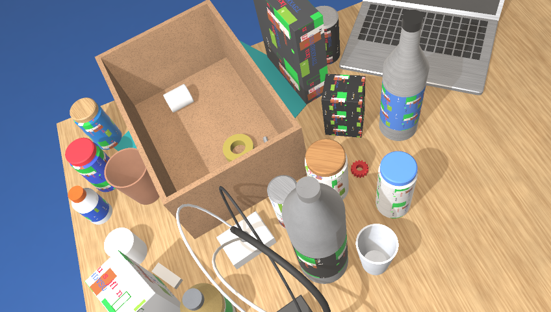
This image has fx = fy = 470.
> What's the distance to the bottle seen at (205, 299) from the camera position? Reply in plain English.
In this image, the depth of the bottle seen at (205, 299) is roughly 0.715 m.
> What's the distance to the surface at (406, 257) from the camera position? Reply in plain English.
In this image, the depth of the surface at (406, 257) is roughly 0.833 m.
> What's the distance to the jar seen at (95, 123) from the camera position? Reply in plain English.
In this image, the depth of the jar seen at (95, 123) is roughly 0.957 m.
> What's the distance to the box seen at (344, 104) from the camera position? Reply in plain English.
In this image, the depth of the box seen at (344, 104) is roughly 0.871 m.
